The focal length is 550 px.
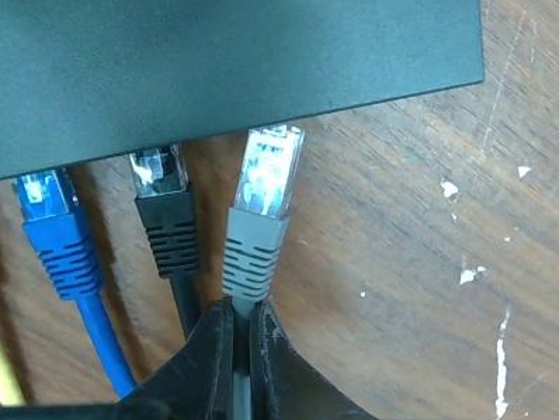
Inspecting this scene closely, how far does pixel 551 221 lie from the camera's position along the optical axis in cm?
15.3

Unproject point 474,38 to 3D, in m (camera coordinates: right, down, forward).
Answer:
(0.039, -0.035, 0.116)

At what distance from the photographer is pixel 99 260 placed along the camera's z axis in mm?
147

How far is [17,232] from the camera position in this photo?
144 mm

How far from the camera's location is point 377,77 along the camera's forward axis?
0.12 metres

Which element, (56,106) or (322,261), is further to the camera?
(322,261)

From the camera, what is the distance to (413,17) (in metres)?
0.11

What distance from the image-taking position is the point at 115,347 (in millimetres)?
142

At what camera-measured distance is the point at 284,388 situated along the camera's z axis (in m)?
0.09

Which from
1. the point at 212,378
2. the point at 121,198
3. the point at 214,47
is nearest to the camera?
the point at 212,378

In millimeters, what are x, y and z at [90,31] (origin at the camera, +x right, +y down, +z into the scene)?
(-37, -35, 109)

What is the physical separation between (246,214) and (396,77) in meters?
0.04

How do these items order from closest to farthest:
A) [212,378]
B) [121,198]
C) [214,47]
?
[212,378] < [214,47] < [121,198]

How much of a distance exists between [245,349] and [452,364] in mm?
70

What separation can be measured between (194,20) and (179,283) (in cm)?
6.5

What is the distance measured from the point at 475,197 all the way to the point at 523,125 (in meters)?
0.02

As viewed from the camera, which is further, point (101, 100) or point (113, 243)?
point (113, 243)

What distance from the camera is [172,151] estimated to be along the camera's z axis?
0.13m

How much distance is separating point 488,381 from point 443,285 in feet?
0.12

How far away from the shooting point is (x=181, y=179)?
0.13m

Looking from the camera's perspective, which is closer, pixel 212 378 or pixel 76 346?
pixel 212 378

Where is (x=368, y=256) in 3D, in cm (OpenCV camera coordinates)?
(2.4, 1.3, 15.2)

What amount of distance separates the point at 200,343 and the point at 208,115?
4.7 centimetres
